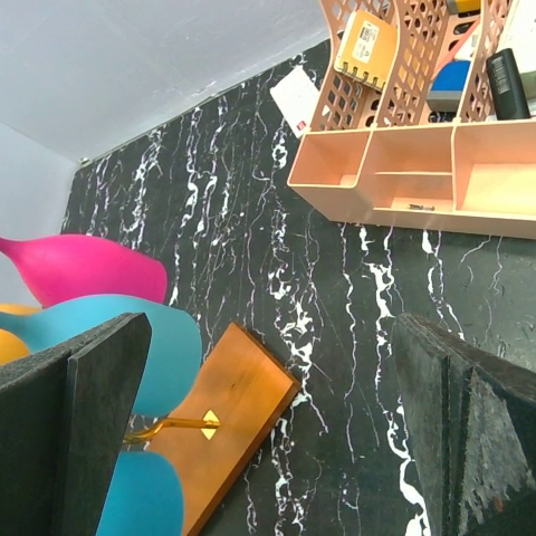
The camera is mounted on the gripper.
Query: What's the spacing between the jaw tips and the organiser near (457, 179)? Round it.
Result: about 30 cm
